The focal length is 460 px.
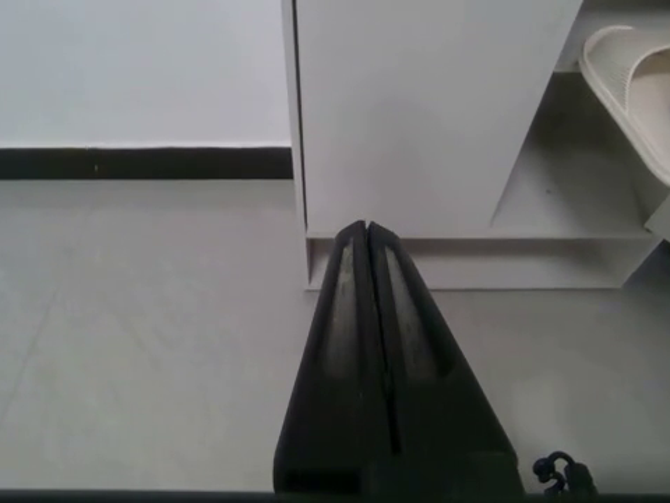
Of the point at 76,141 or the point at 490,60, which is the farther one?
the point at 76,141

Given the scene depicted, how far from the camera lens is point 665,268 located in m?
0.834

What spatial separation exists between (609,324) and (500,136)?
0.447 m

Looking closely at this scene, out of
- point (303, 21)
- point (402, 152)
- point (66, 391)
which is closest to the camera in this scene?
point (303, 21)

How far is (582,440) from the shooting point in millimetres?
659

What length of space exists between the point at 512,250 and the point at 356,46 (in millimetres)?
499

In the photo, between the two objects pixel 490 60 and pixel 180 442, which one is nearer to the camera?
pixel 490 60

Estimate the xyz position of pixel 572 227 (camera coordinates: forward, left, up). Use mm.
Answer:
(690, -358, 37)

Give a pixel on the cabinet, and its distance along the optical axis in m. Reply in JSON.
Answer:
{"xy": [427, 113], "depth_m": 0.500}

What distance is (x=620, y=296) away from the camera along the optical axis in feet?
2.630

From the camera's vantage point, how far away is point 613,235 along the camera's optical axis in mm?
687

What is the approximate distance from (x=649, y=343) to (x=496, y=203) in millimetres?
398

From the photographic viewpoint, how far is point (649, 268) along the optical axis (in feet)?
2.720

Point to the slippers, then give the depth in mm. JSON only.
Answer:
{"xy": [646, 84], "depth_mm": 451}

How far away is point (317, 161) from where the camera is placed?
543 mm

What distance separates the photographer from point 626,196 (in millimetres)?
725

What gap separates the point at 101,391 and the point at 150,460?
13.3cm

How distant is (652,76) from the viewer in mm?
457

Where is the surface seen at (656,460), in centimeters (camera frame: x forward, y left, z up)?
(65.0, -46.3, -30.1)
